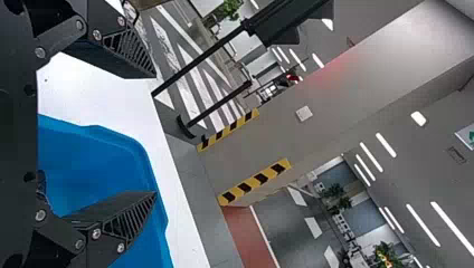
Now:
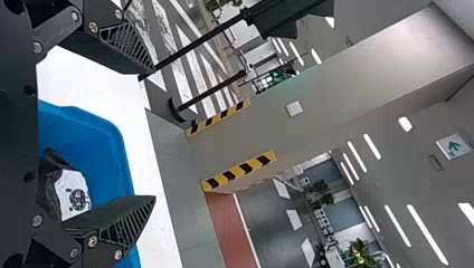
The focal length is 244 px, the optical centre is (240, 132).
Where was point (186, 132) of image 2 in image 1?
[197, 148]
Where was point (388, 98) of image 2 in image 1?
[399, 93]
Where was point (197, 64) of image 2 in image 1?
[201, 80]
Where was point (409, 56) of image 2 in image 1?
[416, 49]
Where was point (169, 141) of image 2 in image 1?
[182, 158]
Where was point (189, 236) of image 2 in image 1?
[210, 253]
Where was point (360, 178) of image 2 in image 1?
[376, 178]
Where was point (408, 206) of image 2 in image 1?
[432, 203]
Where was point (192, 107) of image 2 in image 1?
[201, 123]
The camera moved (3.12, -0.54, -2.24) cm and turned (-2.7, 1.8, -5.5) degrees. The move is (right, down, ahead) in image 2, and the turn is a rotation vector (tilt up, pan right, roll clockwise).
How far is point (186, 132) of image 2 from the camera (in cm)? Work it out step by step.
In image 1: (197, 148)
Lens distortion: small
Corrected for the turn = (197, 148) rotated by (2.7, -1.8, 5.5) degrees = (188, 132)
Disparity in x = 188 − 186 = 2 px, too small to triangulate
Depth by eye ≈ 270.7 cm
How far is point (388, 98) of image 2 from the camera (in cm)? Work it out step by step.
In image 1: (399, 93)
Lens distortion: small
Corrected for the turn = (399, 93) rotated by (2.7, -1.8, 5.5) degrees = (393, 97)
Disparity in x = 393 − 388 = 5 px, too small to triangulate
Depth by eye ≈ 209.1 cm
